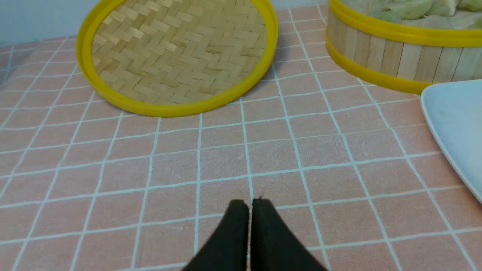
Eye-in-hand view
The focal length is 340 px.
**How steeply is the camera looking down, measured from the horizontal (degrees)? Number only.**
41

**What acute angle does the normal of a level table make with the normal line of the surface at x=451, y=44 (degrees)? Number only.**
86

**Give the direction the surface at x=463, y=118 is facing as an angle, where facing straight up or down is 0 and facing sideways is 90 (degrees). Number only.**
9

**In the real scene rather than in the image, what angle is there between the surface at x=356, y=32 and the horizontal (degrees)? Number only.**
89

